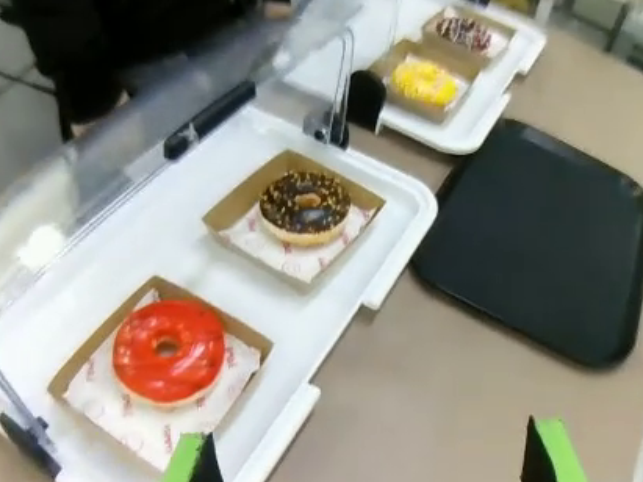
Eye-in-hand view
Camera-to-red donut @ (169, 348) range?
[1] 74.8 cm
[2] 45.4 cm
[3] 16.7 cm
[4] 27.6 cm
2
Guess how far the spot at pixel (540, 294) is from the lens.
[1] 27.2 cm
[2] 56.9 cm
[3] 119.0 cm
[4] 13.0 cm
2
Camera-to-spot at pixel (298, 371) range?
[1] 28.2 cm
[2] 77.7 cm
[3] 46.8 cm
[4] 17.0 cm
3
closer one? the spot at pixel (265, 459) / the spot at pixel (509, 194)
[1] the spot at pixel (265, 459)
[2] the spot at pixel (509, 194)
1
Give the depth of the spot at pixel (337, 382) relative to the camera.
[1] 22.2 cm
[2] 47.7 cm
2
From the camera's point of view, is the spot at pixel (230, 64) or the spot at pixel (395, 10) farther away?
[1] the spot at pixel (395, 10)
[2] the spot at pixel (230, 64)
1
Find the distance between the spot at pixel (395, 10) and the red donut @ (169, 348).
[1] 44.9 cm
[2] 27.9 cm
[3] 116.9 cm
[4] 72.5 cm
1
